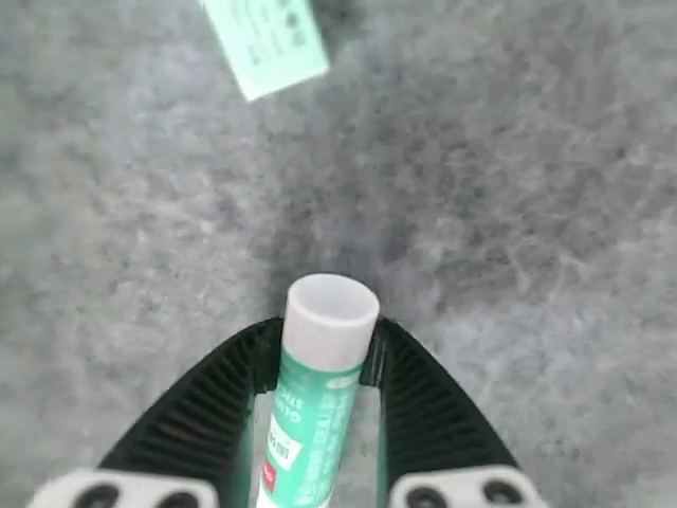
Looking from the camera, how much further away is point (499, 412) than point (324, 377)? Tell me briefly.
That's about 3.4cm.

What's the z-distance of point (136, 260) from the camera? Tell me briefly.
Its depth is about 11.6cm.

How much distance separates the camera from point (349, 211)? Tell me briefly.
That's 11.1cm.

